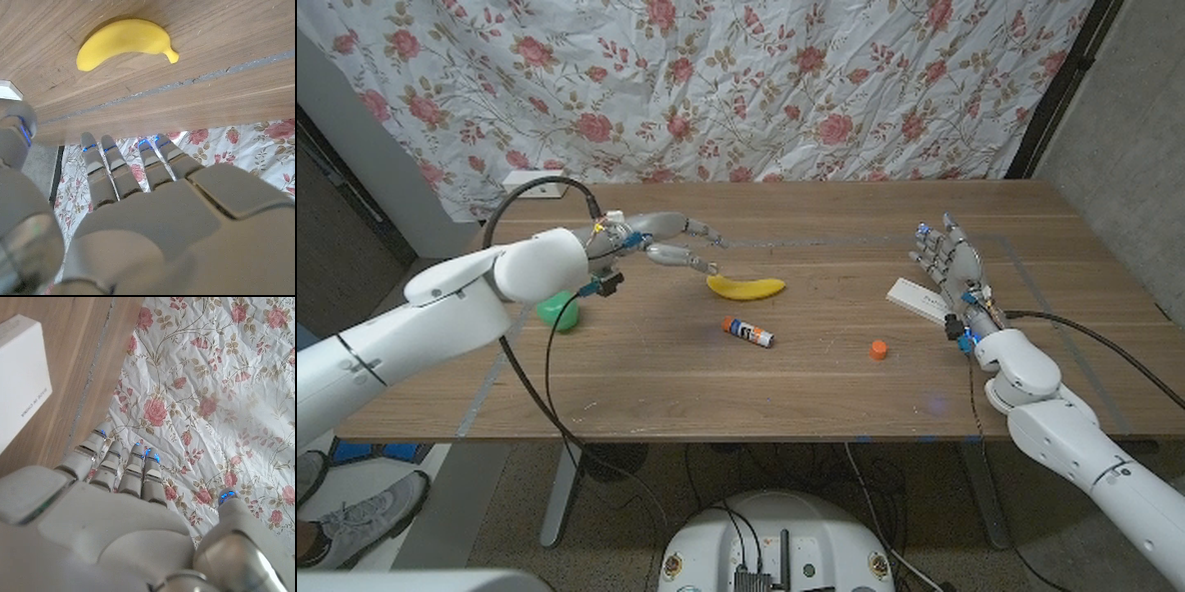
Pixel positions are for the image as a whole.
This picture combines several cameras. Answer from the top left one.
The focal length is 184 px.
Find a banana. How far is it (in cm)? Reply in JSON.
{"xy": [124, 43], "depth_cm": 24.7}
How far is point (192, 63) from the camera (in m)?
0.312
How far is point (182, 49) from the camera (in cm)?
28.4
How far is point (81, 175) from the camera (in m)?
0.887
